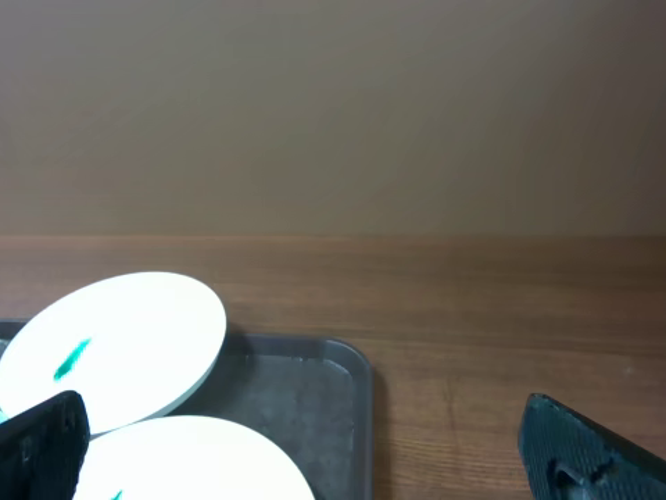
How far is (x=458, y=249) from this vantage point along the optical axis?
1.924 feet

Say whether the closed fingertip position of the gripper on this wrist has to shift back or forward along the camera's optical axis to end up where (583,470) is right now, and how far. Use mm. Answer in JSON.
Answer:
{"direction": "back", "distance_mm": 18}

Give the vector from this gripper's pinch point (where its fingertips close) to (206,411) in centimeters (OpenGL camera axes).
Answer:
(-9.0, -8.9, -24.2)

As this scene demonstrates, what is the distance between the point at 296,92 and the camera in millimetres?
540

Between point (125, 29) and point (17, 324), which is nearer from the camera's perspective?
point (17, 324)

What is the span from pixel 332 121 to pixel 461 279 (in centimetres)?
24.3

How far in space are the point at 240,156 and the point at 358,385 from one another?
1.143ft

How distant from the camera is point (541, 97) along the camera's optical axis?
1.753 feet

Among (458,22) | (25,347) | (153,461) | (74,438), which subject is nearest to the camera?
(74,438)

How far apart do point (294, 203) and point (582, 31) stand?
1.250ft

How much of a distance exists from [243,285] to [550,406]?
0.447 m

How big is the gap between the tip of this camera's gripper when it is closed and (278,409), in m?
0.263

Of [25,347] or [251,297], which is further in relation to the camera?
[251,297]

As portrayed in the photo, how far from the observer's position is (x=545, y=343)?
1.356ft

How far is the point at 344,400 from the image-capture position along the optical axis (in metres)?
0.349

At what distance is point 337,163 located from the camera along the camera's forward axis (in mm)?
580

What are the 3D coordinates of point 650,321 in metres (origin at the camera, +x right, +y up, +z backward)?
(0.300, -0.068, -0.444)

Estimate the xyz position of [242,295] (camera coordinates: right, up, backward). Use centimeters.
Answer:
(-10.1, -5.0, -49.2)

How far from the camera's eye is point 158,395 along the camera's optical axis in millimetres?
343

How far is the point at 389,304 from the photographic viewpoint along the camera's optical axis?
1.547ft

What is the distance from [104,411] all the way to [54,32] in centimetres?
45.8

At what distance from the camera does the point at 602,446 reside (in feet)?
0.240

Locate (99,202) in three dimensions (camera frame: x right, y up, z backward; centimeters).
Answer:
(-33.4, 6.8, -62.0)

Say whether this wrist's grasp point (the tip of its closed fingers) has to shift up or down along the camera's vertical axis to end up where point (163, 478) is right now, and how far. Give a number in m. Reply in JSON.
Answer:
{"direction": "down", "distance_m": 0.112}

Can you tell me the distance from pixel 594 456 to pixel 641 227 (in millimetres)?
640

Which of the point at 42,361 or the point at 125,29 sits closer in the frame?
the point at 42,361

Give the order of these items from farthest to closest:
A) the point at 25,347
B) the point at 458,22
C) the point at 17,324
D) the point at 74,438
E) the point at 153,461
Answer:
the point at 458,22
the point at 17,324
the point at 25,347
the point at 153,461
the point at 74,438
